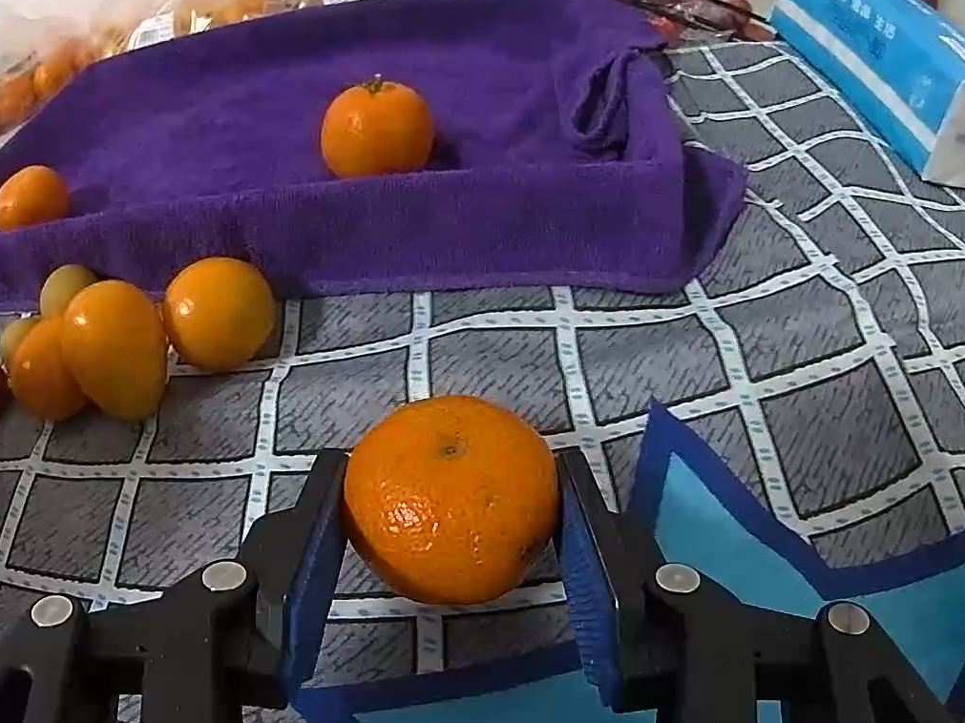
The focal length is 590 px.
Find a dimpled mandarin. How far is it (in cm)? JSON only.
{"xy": [451, 498], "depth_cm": 9.5}
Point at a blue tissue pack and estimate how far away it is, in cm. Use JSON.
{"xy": [909, 78], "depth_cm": 18.2}
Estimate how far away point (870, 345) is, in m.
0.13
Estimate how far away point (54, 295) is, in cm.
17.2
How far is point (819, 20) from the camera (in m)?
0.24
